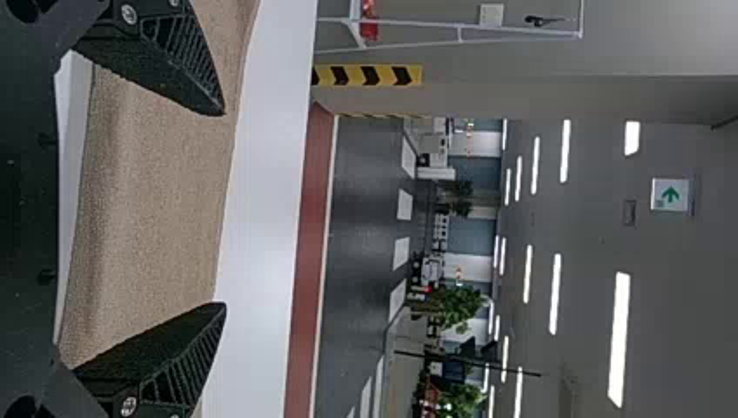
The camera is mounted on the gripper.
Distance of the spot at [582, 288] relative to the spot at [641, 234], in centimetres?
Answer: 169.6 centimetres
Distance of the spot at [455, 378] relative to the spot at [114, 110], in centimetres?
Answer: 1110.0 centimetres
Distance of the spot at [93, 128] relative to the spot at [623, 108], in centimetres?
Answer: 276.7 centimetres
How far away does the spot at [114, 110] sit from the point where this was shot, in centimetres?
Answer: 28.0 centimetres
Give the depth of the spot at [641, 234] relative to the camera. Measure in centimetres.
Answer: 339.0 centimetres
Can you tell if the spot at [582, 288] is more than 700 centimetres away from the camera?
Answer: no
